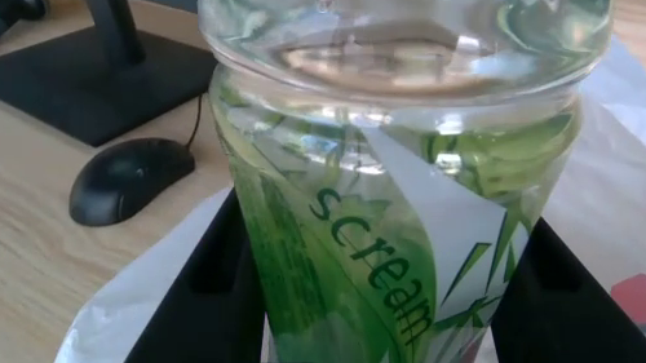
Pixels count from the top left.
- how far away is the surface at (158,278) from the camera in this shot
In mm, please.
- Depth: 143 millimetres.
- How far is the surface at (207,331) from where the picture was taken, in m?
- Close to 0.071 metres.
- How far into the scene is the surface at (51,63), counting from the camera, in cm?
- Somewhere near 45.0 centimetres.
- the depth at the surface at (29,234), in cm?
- The surface at (29,234) sits about 28.4 centimetres away.
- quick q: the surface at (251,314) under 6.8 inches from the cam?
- Yes.
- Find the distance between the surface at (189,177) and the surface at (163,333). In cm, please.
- They're about 26.8 centimetres apart.
